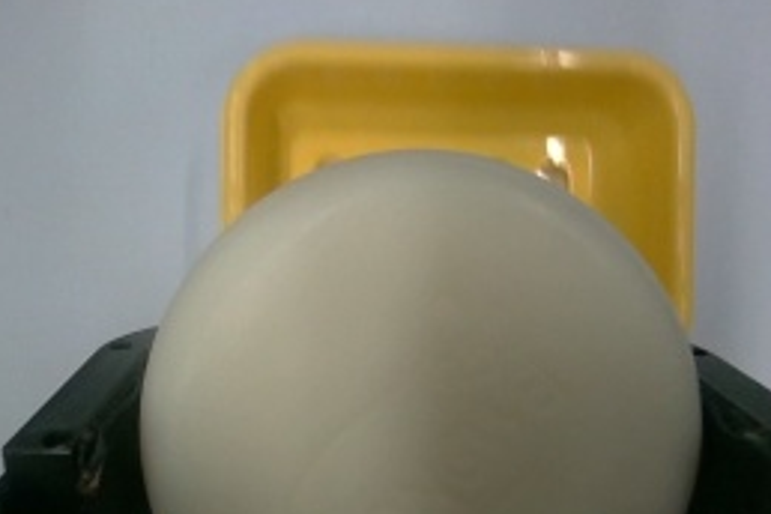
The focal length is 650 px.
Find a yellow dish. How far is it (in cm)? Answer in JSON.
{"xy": [575, 112], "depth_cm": 19.1}
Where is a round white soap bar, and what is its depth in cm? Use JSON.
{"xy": [422, 425], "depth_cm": 5.8}
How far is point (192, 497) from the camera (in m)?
0.063
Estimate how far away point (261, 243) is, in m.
0.065
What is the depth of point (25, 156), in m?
0.204
